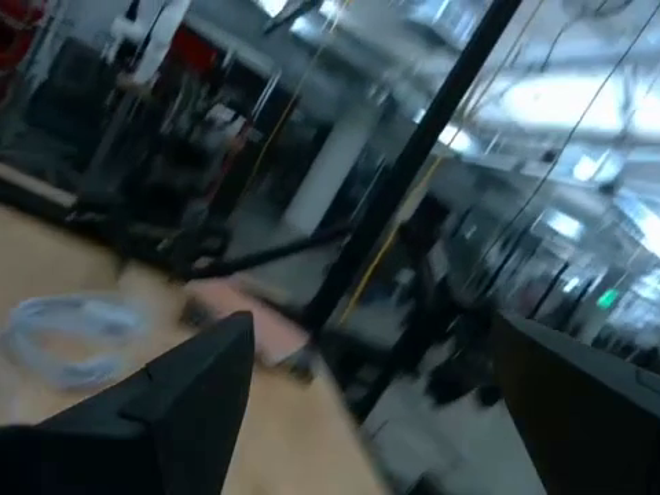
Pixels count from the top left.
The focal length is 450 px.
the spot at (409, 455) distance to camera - 2.31m
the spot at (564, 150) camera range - 3.69m
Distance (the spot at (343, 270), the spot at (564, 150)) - 3.57m
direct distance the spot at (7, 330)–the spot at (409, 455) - 2.27m
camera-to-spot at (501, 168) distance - 4.02m
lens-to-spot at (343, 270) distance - 0.81m
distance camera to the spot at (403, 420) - 2.68m
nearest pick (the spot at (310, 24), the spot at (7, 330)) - The spot at (7, 330)
